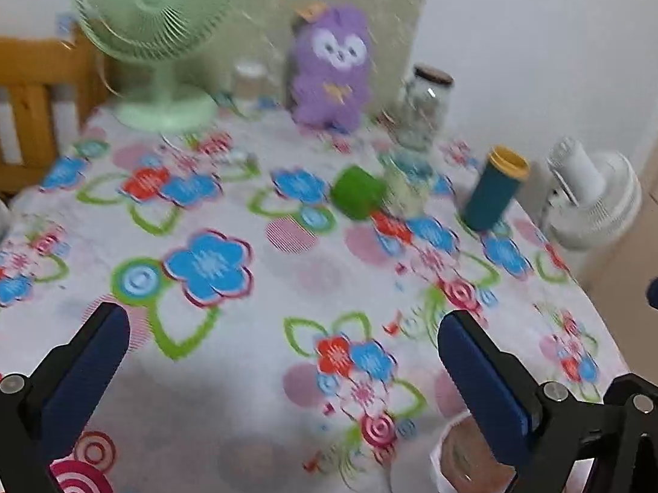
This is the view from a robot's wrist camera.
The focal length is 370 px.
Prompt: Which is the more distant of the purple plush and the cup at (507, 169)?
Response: the purple plush

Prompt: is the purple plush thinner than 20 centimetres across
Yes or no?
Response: yes

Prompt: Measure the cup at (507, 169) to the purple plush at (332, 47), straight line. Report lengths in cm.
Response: about 33.8 centimetres

